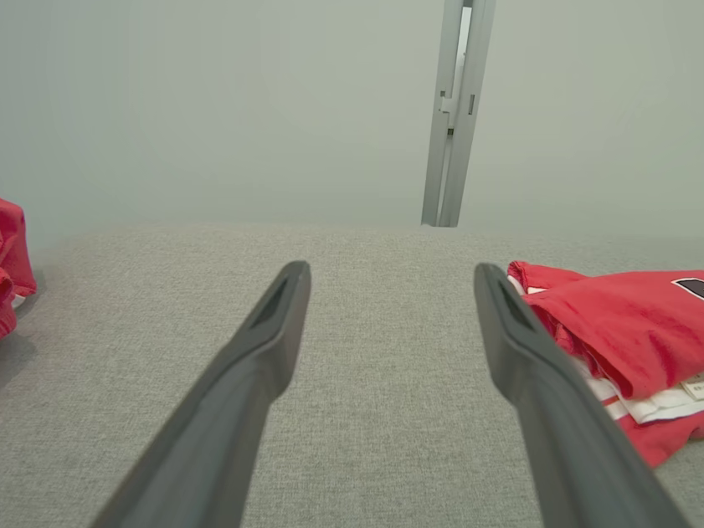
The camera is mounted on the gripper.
Query: Could you figure out which of pixel (109, 293) and pixel (561, 451) is farther away?
[A] pixel (561, 451)
[B] pixel (109, 293)
Result: [B] pixel (109, 293)
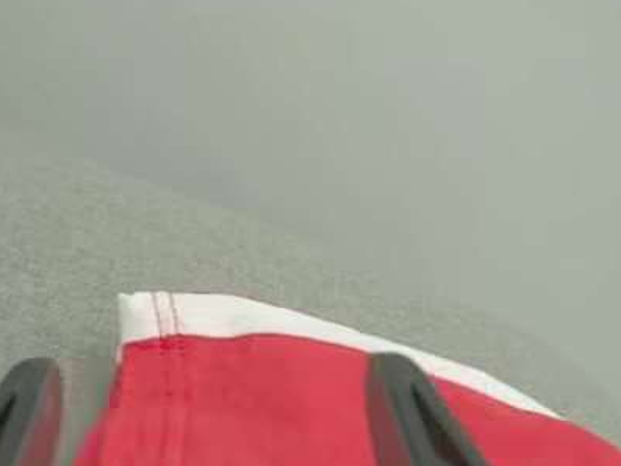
Query: Could you figure out which of pixel (554, 224) and pixel (8, 57) is farther away?
[A] pixel (8, 57)
[B] pixel (554, 224)
Result: [B] pixel (554, 224)
